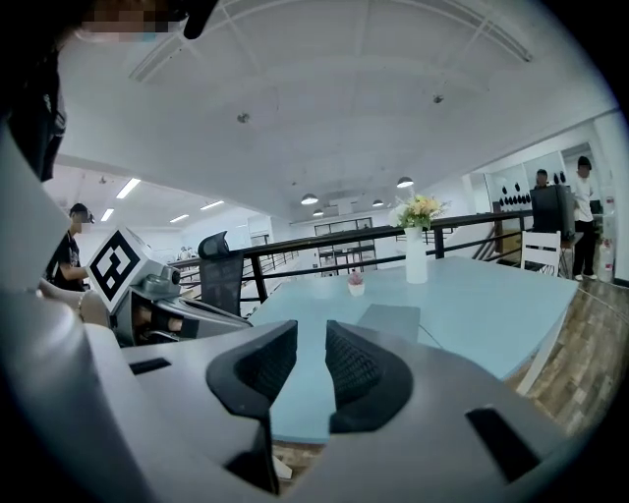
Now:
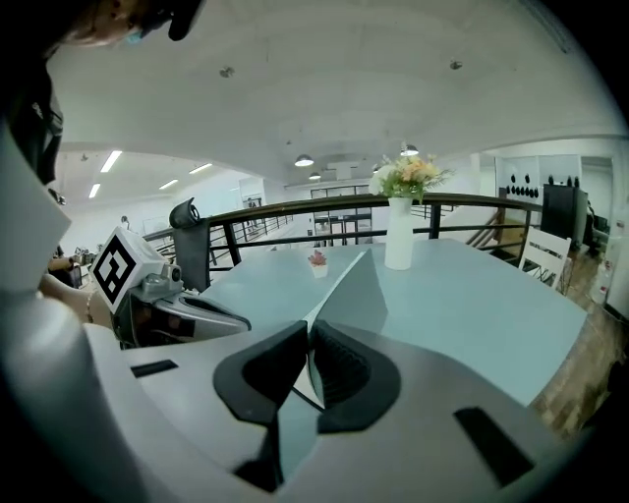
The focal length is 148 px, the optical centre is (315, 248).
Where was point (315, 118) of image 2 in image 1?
[318, 160]
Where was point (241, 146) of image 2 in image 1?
[251, 186]
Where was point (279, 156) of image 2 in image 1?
[285, 196]
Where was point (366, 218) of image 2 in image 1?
[369, 249]
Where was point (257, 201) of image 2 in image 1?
[264, 238]
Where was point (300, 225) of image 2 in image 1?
[305, 259]
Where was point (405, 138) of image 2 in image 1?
[399, 171]
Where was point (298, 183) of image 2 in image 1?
[302, 220]
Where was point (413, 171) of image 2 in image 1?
[421, 207]
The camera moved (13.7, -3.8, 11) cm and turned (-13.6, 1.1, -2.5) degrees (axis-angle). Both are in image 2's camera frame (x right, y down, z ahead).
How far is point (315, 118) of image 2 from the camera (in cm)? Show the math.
Same point in image 1: (318, 160)
Lens distortion: too large to triangulate
Depth: about 311.4 cm
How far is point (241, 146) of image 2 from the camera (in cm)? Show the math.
Same point in image 1: (251, 186)
Lens distortion: too large to triangulate
Depth: about 302.5 cm
